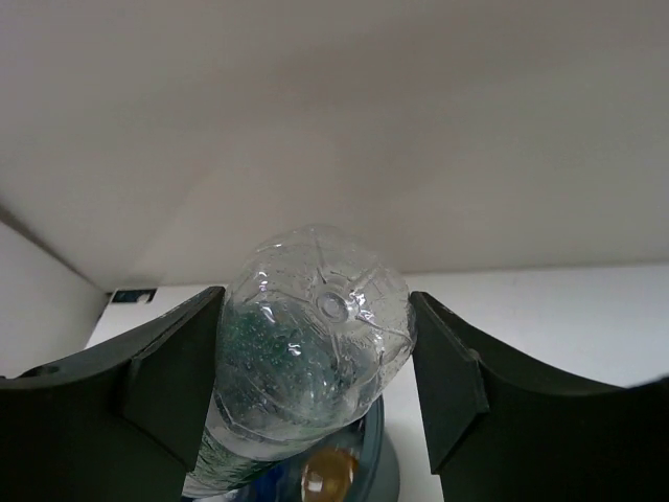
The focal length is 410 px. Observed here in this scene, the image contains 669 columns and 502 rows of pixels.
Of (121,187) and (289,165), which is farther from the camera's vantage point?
(121,187)

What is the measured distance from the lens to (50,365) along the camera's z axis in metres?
0.08

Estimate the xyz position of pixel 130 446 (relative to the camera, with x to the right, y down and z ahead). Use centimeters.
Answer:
(-4.1, 3.8, 8.1)

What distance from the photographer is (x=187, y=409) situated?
112 millimetres

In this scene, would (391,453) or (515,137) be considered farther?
(391,453)

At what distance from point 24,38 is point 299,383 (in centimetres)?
50.3

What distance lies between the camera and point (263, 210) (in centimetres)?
57.7

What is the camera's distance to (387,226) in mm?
568

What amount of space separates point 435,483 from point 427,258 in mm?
296

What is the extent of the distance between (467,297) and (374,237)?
166mm

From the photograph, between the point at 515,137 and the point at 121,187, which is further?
the point at 121,187

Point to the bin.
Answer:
(382, 460)

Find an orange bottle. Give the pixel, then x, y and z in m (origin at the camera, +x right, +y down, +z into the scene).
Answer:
(327, 476), at (-0.007, 0.221, 0.411)

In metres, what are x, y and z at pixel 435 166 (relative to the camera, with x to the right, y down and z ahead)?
(0.117, -0.106, 0.477)

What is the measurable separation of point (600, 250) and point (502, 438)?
584 mm

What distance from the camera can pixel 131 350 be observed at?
0.294ft

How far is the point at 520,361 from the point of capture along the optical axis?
0.280ft

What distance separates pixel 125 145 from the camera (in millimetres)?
518

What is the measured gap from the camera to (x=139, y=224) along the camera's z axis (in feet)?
2.11
